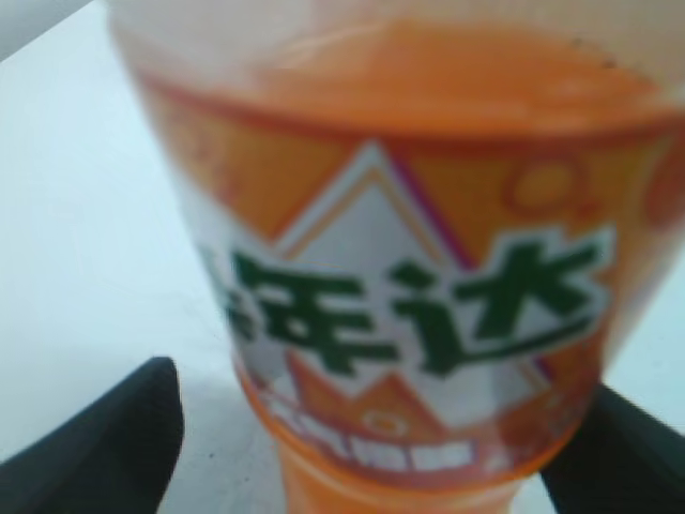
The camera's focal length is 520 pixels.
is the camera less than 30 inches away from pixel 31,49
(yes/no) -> Yes.
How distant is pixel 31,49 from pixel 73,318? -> 11.0 inches.
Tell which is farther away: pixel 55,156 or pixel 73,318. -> Pixel 55,156.
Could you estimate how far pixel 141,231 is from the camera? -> 10.3 inches.
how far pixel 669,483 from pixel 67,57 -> 17.3 inches.
